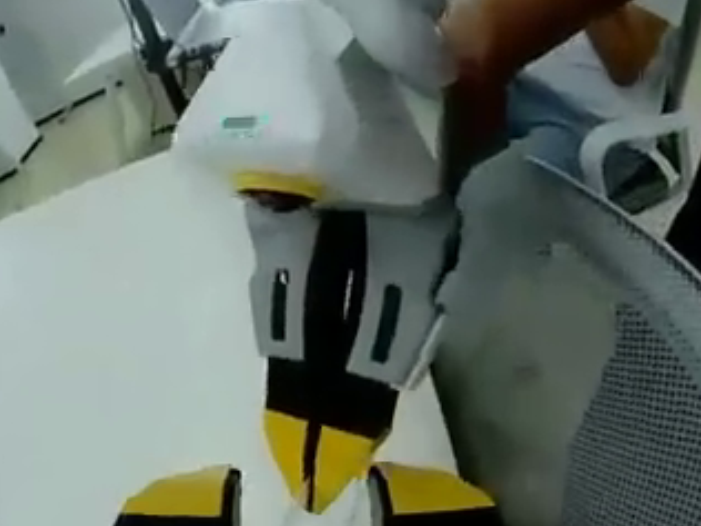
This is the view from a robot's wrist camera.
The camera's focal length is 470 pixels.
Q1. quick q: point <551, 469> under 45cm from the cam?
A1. yes

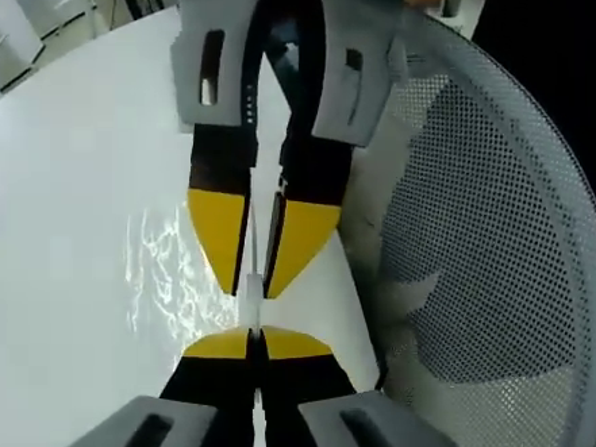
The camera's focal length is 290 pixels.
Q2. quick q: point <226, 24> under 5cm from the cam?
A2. no

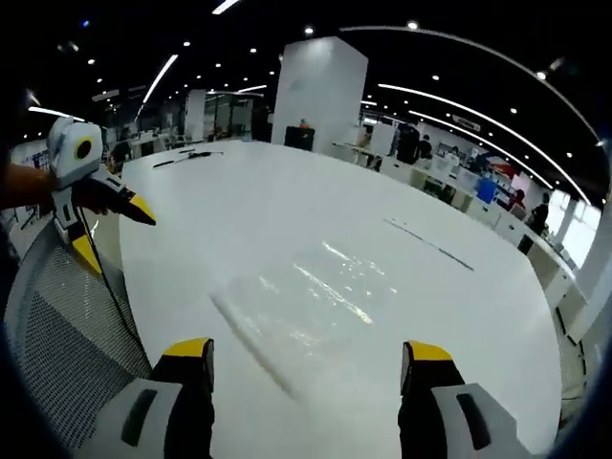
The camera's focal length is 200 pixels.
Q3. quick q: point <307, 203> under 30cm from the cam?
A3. no

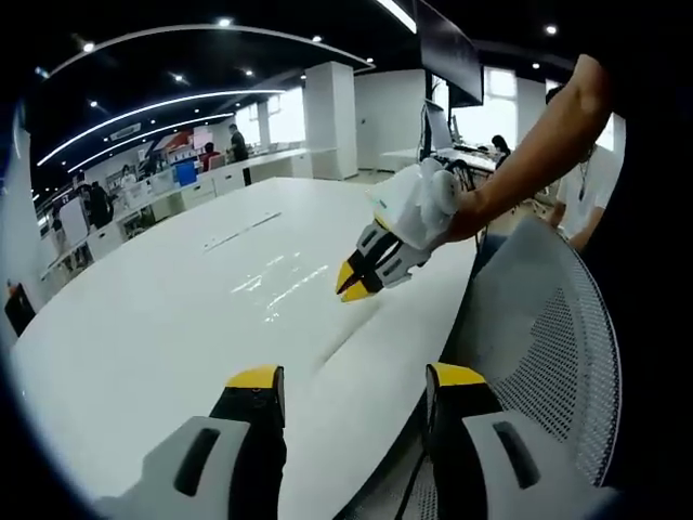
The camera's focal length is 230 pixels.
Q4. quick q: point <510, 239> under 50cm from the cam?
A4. yes

